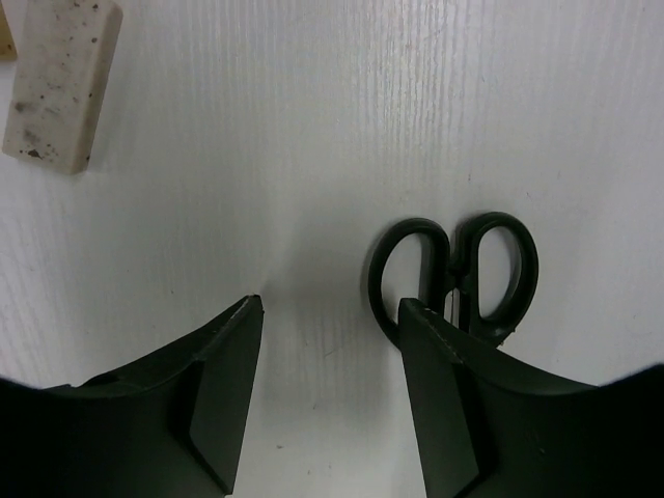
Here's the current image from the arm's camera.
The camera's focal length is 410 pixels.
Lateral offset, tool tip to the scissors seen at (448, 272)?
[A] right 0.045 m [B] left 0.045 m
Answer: A
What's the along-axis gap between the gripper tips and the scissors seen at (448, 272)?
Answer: 0.012 m
